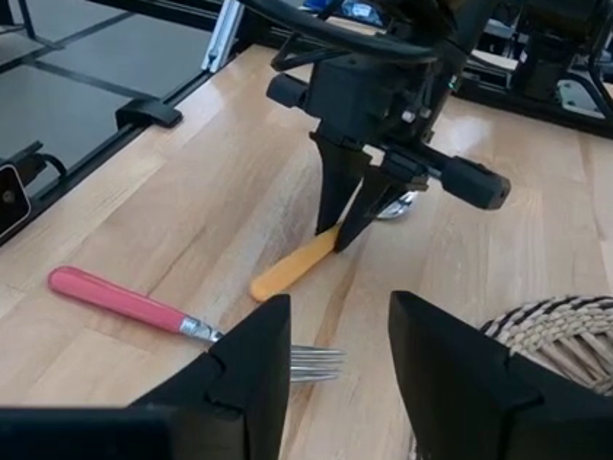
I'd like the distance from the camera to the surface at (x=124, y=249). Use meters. Looks like 0.331m.
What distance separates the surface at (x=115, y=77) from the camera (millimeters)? 2335mm.
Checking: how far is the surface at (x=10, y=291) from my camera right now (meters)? I'd estimate 0.291m.
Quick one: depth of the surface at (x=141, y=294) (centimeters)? Maybe 30.5cm.
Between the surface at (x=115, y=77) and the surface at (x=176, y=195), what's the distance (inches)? Somewhere around 88.8in.
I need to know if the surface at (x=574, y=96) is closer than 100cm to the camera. Yes
